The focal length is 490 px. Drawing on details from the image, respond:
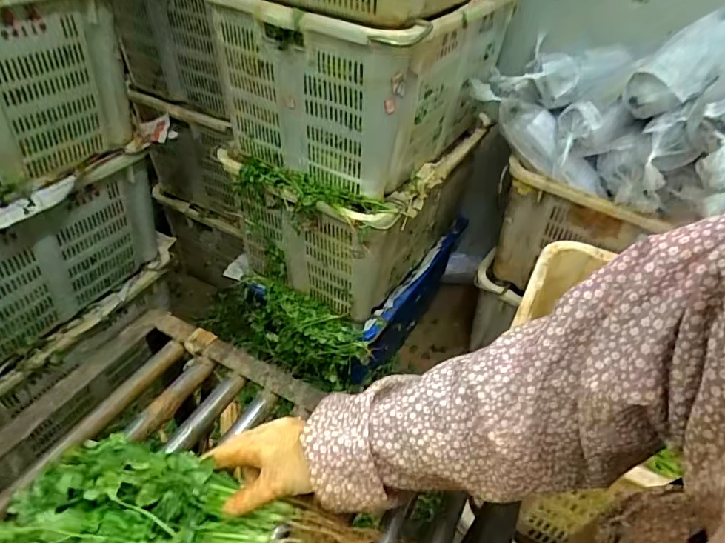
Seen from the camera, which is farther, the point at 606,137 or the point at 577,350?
the point at 606,137

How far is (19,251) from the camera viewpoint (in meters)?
0.999

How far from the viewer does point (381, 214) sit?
38.16 inches

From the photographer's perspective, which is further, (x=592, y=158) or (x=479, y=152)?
(x=479, y=152)

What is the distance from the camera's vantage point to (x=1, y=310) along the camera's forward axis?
1.026 meters

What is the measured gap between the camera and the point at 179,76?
127.2 cm

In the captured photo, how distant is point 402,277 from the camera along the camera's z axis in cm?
132.4

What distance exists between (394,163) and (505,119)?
33.0 centimetres

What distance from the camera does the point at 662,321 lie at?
0.263 meters

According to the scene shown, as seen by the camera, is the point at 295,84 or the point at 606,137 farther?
the point at 606,137

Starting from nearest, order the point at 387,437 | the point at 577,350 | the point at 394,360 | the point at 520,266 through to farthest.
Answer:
the point at 577,350, the point at 387,437, the point at 520,266, the point at 394,360

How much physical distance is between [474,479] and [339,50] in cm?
69.4

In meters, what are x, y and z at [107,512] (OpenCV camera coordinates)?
(-0.202, 0.191, 0.392)

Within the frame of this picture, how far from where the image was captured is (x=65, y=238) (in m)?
1.089

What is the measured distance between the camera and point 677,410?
27.8cm

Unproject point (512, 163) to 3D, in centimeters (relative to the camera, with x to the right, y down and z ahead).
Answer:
(34.8, -25.0, 111.5)

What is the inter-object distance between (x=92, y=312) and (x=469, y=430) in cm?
110.9

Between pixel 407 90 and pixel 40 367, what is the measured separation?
3.259 ft

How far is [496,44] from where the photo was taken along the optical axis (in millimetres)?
1249

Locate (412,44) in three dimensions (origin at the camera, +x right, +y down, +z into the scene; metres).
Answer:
(0.079, -0.358, 0.762)

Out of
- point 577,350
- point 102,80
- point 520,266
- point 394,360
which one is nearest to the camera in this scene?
point 577,350

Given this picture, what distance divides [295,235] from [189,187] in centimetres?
56.2

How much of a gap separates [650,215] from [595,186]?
135 mm
